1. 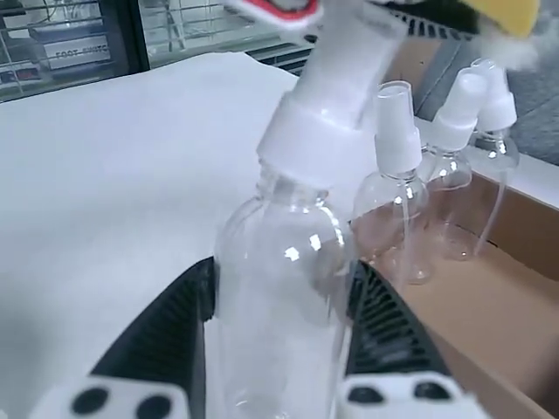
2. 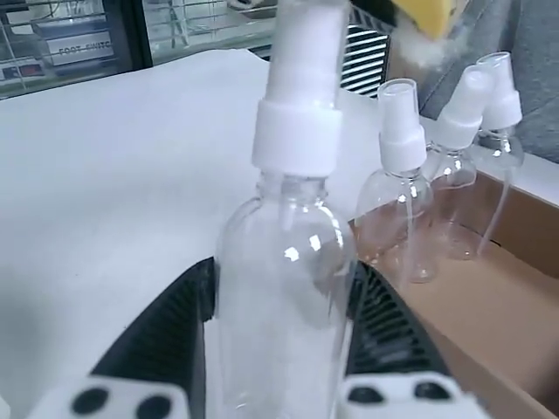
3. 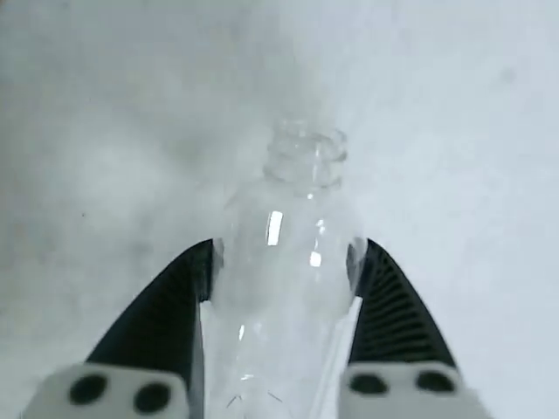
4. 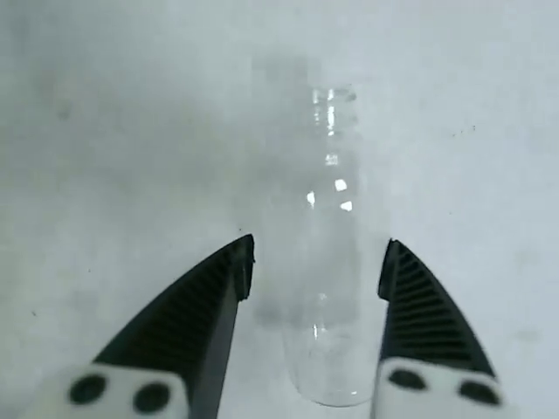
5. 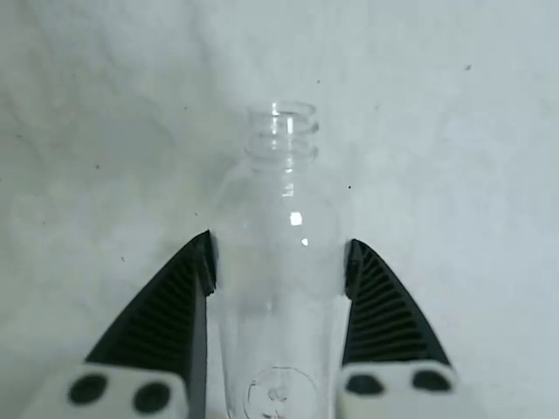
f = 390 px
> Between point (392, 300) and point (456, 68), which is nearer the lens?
Point (392, 300) is nearer the lens.
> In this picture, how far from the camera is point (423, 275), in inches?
I'd say 7.0 in.
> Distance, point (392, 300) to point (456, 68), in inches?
~3.9 in
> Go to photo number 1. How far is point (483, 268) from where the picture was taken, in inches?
About 12.3 in.
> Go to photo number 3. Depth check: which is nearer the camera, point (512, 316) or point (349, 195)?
I'd say point (349, 195).
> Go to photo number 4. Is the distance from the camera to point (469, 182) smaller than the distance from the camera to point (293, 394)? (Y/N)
Y
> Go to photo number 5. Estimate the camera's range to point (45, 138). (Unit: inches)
The depth is 6.4 in.
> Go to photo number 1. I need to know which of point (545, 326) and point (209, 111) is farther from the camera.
Point (209, 111).
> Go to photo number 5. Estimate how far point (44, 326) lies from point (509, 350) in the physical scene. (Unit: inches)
Somewhere around 8.8 in.
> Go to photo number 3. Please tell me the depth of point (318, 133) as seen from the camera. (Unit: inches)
Point (318, 133) sits about 5.8 in away.
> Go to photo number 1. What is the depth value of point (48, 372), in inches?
The depth is 9.4 in.
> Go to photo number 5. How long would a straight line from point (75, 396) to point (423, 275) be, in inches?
About 5.8 in apart.
